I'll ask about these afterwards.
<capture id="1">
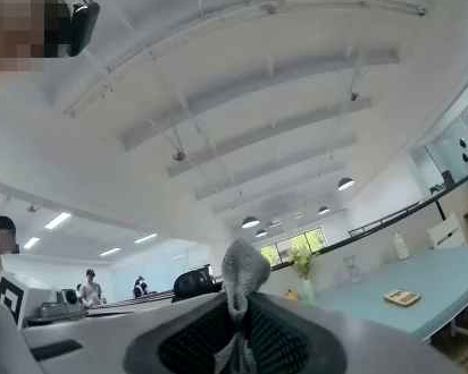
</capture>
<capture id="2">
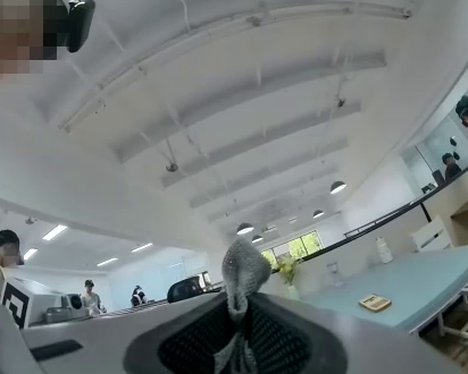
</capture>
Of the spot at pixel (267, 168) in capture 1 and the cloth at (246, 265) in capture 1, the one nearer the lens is the cloth at (246, 265) in capture 1.
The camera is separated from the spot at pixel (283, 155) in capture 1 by 4.97 m.
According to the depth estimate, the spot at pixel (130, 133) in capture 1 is 2.74 m from the camera.
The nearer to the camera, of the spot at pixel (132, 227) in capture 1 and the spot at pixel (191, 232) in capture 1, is the spot at pixel (132, 227) in capture 1.
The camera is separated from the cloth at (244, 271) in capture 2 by 0.09 m.
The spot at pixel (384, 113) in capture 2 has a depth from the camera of 3.26 m.
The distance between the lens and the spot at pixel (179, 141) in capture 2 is 3.26 m.
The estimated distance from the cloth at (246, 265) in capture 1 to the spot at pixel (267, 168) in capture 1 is 5.24 m.
